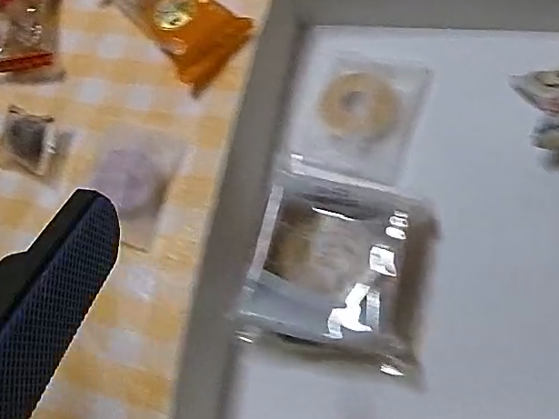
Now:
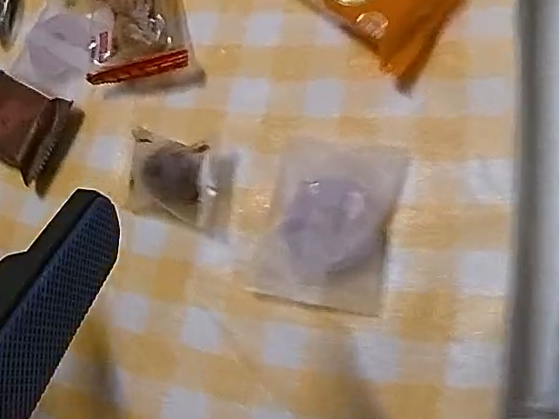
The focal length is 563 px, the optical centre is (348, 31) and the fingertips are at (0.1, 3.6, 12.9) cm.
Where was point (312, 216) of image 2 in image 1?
[113, 175]
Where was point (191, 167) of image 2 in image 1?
[40, 131]
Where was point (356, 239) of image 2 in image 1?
[139, 194]
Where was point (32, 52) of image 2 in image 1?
out of view
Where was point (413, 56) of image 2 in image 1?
[203, 72]
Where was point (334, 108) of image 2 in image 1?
[147, 105]
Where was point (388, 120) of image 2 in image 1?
[181, 116]
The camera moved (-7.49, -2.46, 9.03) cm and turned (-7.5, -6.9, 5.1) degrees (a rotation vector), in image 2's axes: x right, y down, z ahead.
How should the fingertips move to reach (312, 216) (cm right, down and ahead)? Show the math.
Same point in image 1: (113, 175)
Lens distortion: too large to triangulate
Estimated depth ≈ 22.6 cm
Right of the camera ≈ -1.5 cm
Down from the camera ≈ 7.8 cm
From the fingertips = (right, down, depth) - fingertips = (-1.5, 7.8, 22.6) - (0.1, 3.6, 12.9) = (-1.6, 4.2, 9.7) cm
Would closing now pinch that exact spot? no
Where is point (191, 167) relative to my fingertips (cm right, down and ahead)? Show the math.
Same point in image 1: (40, 131)
Lens distortion: too large to triangulate
Estimated depth ≈ 23.8 cm
Right of the camera ≈ -7.0 cm
Down from the camera ≈ 6.1 cm
From the fingertips = (right, down, depth) - fingertips = (-7.0, 6.1, 23.8) - (0.1, 3.6, 12.9) = (-7.1, 2.5, 10.9) cm
Would closing now pinch that exact spot? no
